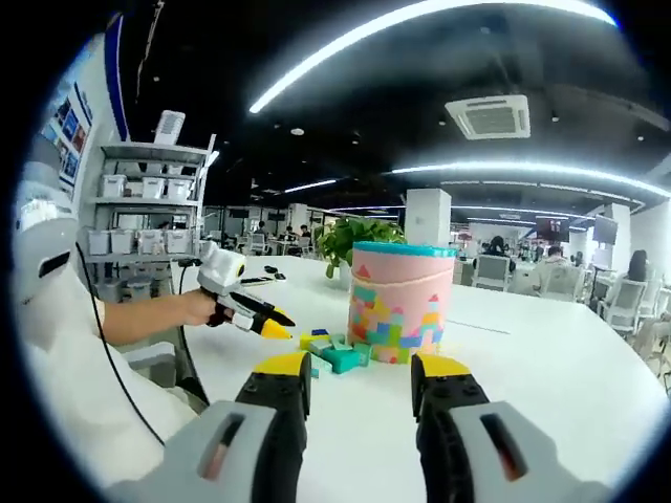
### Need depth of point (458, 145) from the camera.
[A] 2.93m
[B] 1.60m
[A]

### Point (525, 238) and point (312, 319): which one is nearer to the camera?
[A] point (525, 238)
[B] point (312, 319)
[B]

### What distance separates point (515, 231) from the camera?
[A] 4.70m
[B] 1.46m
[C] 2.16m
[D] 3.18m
[A]

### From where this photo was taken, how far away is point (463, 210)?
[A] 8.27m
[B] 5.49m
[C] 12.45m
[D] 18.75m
[B]

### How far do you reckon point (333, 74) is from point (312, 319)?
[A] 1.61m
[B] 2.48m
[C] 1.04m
[B]

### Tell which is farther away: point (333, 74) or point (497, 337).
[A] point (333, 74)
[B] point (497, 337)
[A]

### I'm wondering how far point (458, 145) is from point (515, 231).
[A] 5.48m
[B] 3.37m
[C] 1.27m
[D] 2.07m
[B]

